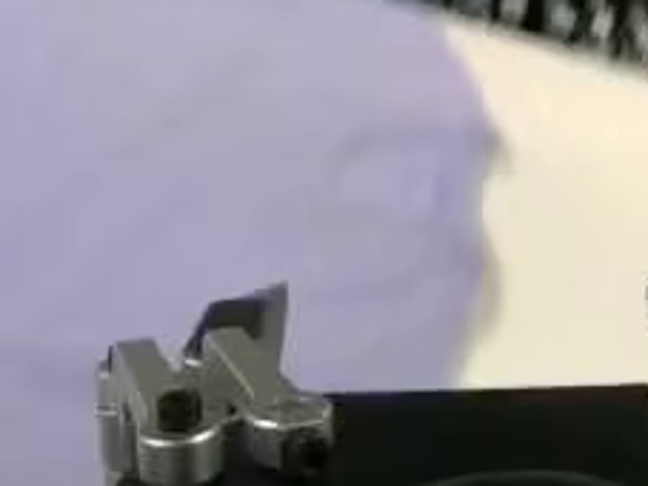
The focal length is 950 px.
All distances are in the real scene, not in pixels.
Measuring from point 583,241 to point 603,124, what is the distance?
0.304 feet

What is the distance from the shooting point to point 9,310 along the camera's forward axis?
0.979ft

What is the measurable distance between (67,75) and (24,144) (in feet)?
0.161

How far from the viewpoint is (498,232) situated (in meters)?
0.350

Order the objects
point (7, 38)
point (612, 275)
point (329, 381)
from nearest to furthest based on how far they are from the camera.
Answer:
point (329, 381)
point (612, 275)
point (7, 38)

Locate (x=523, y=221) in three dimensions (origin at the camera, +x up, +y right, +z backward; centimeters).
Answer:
(0.8, 7.7, -35.8)

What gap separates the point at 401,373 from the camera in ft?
0.967

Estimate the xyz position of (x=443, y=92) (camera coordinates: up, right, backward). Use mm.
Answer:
(68, 55, -423)

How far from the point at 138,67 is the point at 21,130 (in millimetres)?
62

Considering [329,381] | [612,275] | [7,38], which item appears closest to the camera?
[329,381]

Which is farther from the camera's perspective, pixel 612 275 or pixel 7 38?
pixel 7 38

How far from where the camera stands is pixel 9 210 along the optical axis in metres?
0.328

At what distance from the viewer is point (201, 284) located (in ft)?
1.030

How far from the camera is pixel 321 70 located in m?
0.424

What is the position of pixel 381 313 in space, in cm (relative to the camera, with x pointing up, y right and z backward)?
(-2.2, 2.0, -31.2)

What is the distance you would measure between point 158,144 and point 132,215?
0.043 meters

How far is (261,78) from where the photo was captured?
41.2cm

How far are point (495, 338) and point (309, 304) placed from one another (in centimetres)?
6.1

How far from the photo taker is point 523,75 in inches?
17.61

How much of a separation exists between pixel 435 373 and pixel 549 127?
0.534ft

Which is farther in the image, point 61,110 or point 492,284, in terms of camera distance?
point 61,110

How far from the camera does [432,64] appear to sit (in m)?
0.441
